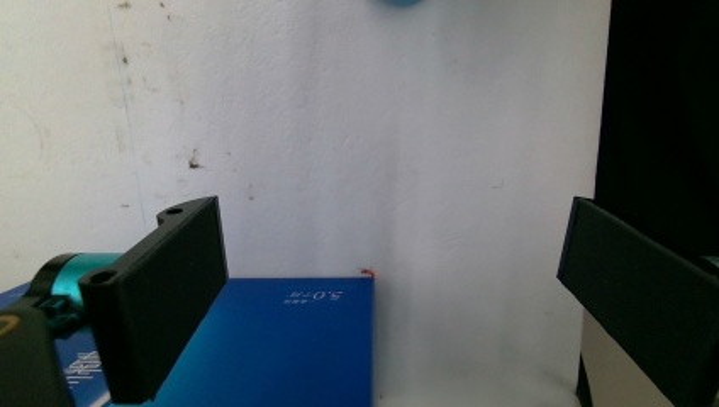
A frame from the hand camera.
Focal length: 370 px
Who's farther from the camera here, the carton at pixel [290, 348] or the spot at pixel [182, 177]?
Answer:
the spot at pixel [182, 177]
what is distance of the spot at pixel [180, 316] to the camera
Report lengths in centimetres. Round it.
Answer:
about 8 centimetres
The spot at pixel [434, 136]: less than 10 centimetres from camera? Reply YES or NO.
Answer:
NO
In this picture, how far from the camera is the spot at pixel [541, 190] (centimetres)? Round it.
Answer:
about 23 centimetres
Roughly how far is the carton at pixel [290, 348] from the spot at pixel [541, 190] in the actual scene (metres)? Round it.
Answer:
about 0.18 metres
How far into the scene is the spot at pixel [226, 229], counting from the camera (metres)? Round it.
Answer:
about 0.25 metres
